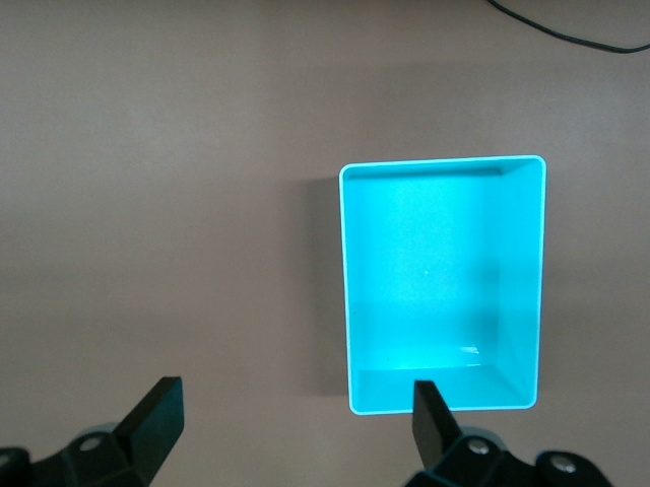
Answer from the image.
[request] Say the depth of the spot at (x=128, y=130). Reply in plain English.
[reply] About 55.7 centimetres from the camera.
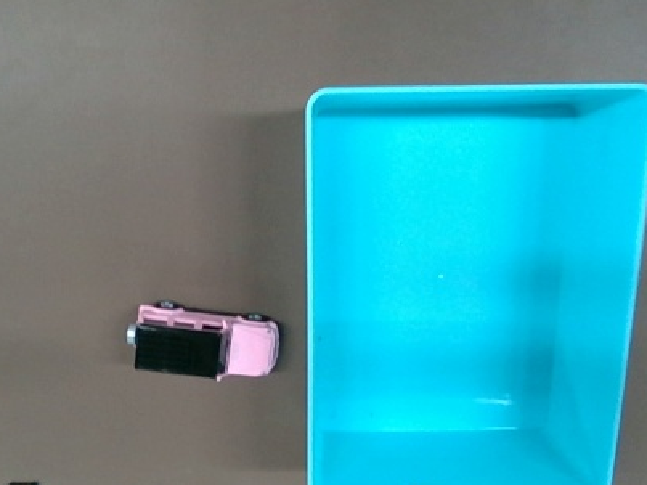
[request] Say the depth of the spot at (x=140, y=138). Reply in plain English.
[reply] About 52.7 centimetres from the camera.
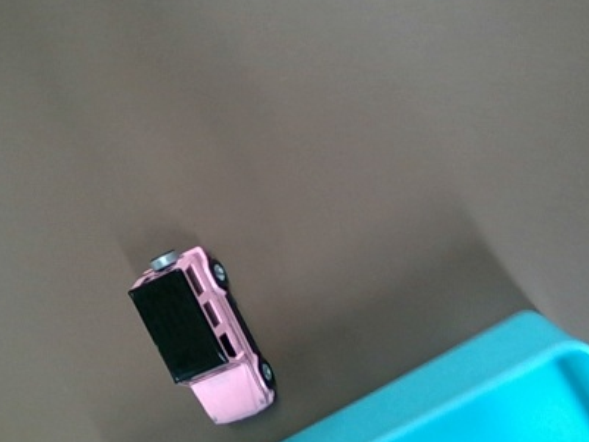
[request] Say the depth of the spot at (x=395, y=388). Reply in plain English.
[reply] About 37.6 centimetres from the camera.
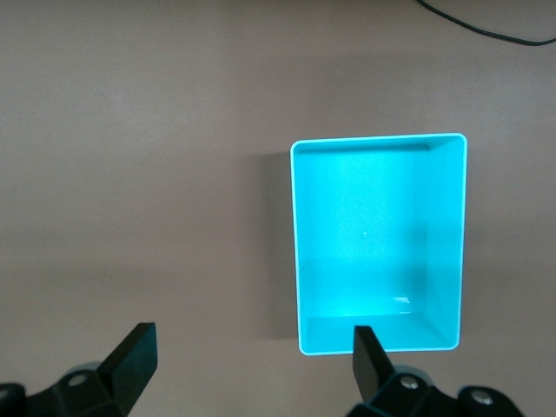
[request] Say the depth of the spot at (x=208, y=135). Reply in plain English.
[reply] About 56.0 centimetres from the camera.
